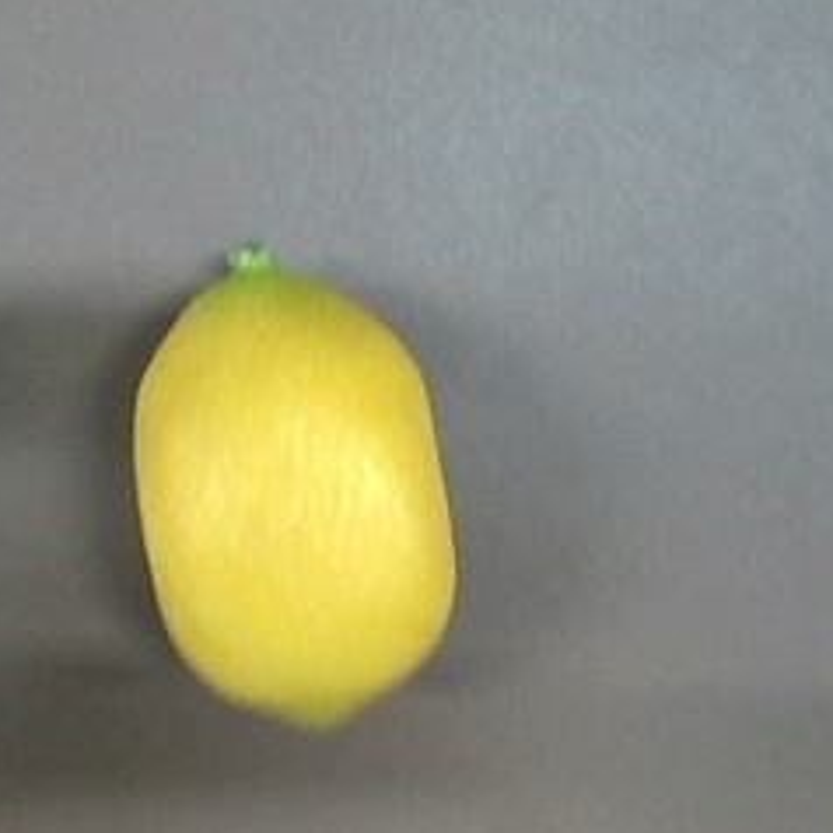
Q1. Does the lemon measure less than 4 cm from side to side? Return JSON.
A1. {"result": false}

Q2. How long do you think the lemon is, in cm? No need to be exact. Return JSON.
A2. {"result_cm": 10}

Q3. What's the depth to the lemon, in cm? No need to be exact. Return JSON.
A3. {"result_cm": 25}

